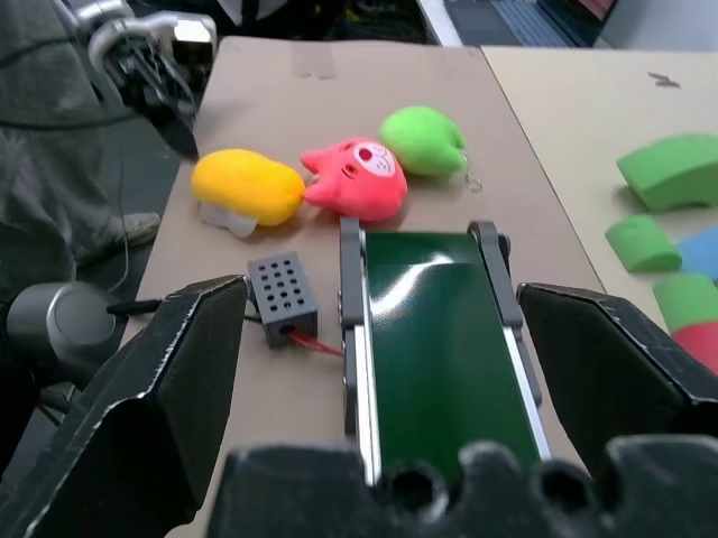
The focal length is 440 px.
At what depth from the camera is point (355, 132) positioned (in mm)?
508

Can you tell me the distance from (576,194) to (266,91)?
380 mm

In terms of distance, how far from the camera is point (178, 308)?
0.071 meters

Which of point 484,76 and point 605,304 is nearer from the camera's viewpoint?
point 605,304

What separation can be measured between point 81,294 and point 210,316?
0.362m

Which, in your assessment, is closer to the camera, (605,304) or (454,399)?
(605,304)

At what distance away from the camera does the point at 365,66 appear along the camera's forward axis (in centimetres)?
61.6

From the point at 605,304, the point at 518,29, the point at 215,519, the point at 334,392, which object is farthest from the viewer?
the point at 518,29

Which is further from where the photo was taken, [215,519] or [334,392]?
[334,392]

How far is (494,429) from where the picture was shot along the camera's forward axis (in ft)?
0.744

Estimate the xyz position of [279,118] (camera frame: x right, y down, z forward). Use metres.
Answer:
(-0.084, -0.172, 0.516)

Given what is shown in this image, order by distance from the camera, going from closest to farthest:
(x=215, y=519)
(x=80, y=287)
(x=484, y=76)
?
(x=215, y=519) → (x=80, y=287) → (x=484, y=76)

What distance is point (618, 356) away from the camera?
6.9cm

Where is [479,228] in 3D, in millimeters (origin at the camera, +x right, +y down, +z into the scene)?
(90, -27, 315)

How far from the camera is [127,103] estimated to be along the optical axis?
16.26 inches

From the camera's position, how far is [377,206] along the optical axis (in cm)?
38.2

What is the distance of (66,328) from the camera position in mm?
360

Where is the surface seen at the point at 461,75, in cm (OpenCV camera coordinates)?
(15.2, -26.6, 61.7)

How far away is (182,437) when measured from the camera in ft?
0.208

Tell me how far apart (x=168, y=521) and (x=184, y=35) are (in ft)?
1.563

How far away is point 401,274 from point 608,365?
0.220m

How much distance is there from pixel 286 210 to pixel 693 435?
34.0 centimetres

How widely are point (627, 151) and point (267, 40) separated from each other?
505 mm
